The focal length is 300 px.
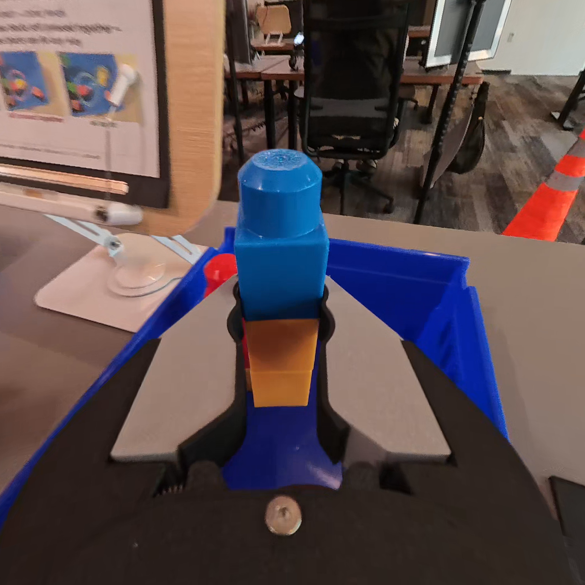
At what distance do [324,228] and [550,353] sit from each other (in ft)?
1.044

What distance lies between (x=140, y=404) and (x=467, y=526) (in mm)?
70

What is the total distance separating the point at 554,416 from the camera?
0.254 meters

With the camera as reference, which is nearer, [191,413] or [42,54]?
[191,413]

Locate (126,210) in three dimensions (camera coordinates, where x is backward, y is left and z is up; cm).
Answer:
(-21.8, 12.0, 5.9)

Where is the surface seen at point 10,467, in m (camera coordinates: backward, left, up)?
(-0.226, 0.223, -0.139)

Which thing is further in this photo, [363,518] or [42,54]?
[42,54]

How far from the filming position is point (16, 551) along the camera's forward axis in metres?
0.045

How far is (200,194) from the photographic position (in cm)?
20.7

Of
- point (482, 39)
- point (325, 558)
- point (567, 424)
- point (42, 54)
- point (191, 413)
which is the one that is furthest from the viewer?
point (482, 39)

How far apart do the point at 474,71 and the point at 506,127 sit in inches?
83.09

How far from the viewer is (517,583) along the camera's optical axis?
0.042m

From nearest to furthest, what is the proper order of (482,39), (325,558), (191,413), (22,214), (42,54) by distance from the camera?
(325,558), (191,413), (42,54), (22,214), (482,39)

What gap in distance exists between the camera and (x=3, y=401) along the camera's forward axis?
26.7cm

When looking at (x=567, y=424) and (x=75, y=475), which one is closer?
(x=75, y=475)

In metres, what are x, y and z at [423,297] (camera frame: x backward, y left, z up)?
(-0.284, -0.120, -0.006)

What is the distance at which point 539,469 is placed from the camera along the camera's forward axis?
22.5 cm

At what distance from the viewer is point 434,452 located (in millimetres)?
63

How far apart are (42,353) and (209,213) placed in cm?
31.5

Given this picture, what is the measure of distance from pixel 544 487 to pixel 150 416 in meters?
0.282

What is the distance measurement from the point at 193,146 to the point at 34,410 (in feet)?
0.880

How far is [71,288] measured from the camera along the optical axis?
380mm

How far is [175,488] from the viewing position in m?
0.062
